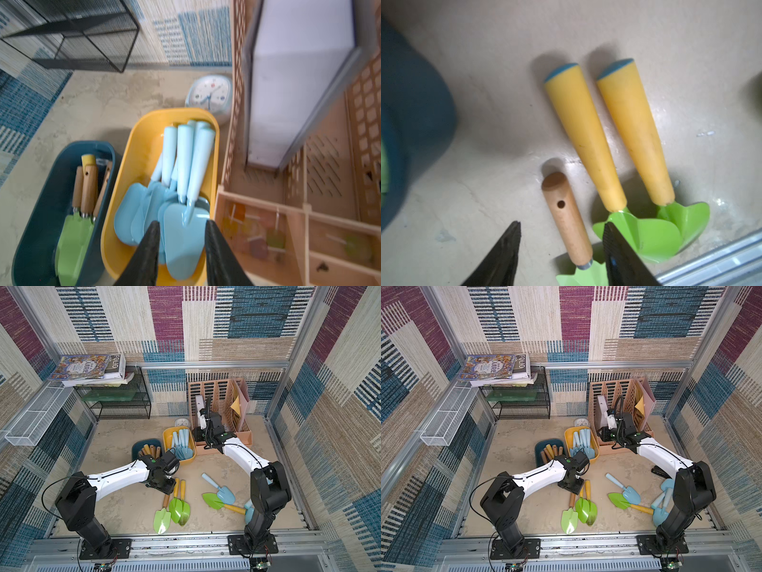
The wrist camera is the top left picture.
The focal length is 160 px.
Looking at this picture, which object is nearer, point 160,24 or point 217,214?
point 217,214

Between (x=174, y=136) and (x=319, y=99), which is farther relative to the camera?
(x=174, y=136)

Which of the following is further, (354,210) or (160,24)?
(160,24)

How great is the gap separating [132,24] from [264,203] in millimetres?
439

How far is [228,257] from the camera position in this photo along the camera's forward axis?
0.069 m

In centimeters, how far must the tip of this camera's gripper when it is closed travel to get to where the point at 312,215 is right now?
13.1

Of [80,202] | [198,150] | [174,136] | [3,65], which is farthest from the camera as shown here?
[3,65]

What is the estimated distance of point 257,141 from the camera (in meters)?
0.178

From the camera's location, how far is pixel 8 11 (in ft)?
1.432

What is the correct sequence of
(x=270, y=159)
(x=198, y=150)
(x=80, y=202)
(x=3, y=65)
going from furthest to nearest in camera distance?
(x=3, y=65), (x=80, y=202), (x=198, y=150), (x=270, y=159)

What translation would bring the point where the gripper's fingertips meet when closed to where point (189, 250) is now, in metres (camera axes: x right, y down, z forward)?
(0.002, 0.093, 0.136)

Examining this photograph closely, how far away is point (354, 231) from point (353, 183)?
2.46 inches

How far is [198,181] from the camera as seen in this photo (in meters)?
0.242

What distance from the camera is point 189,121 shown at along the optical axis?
291 mm

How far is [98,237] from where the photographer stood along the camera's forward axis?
0.246 metres

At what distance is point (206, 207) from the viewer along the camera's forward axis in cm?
26.0

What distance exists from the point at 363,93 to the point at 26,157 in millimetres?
797

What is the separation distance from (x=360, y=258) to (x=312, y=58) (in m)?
0.225

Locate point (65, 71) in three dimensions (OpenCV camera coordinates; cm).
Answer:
(-50.2, -26.5, 60.9)

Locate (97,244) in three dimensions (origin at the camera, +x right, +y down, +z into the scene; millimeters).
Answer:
(-148, 149, 247)

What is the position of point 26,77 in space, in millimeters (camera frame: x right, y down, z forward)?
(-557, -207, 507)

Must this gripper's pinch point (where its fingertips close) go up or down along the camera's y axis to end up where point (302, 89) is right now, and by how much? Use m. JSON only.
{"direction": "up", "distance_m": 0.080}

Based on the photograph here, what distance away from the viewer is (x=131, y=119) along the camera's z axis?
40.2 centimetres

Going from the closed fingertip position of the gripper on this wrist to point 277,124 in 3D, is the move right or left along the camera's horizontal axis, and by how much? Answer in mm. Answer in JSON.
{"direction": "right", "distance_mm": 78}

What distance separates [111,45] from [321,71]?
545 millimetres

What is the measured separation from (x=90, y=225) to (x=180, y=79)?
1.152 ft

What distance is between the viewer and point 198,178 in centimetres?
24.2
